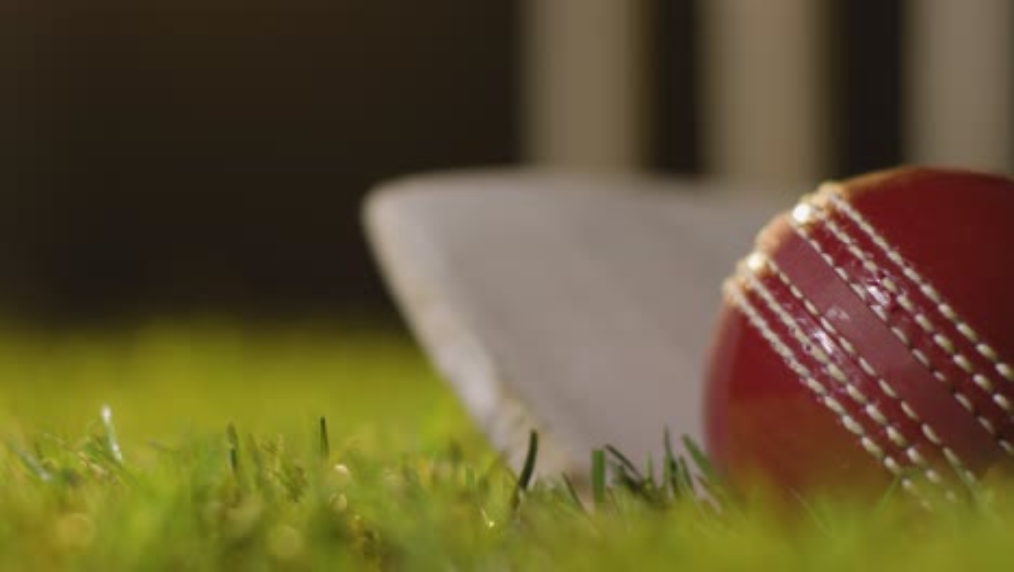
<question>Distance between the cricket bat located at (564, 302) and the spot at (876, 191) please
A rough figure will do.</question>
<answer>8 inches</answer>
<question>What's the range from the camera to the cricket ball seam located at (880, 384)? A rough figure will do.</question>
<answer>17 inches</answer>
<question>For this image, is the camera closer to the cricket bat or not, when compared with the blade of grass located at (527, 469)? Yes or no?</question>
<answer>No</answer>
